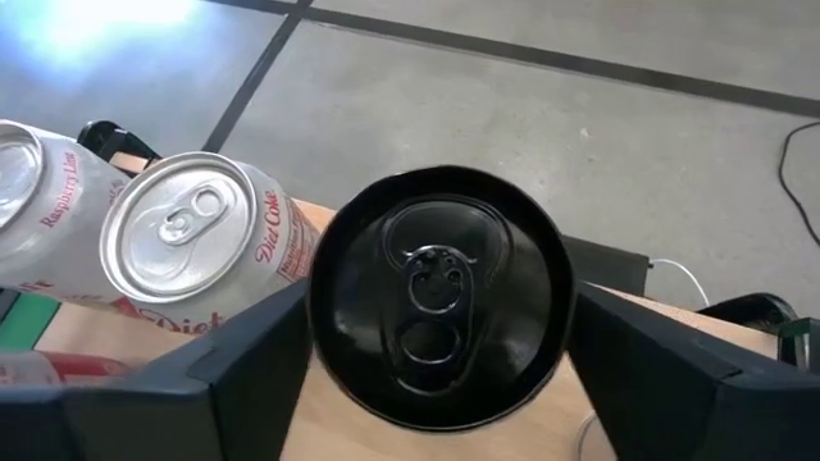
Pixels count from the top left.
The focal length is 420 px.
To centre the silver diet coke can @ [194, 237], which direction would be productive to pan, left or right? left
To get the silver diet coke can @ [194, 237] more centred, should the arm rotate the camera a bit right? no
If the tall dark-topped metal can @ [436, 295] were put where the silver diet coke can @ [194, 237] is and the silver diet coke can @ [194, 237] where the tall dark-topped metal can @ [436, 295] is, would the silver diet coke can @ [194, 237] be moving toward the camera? yes
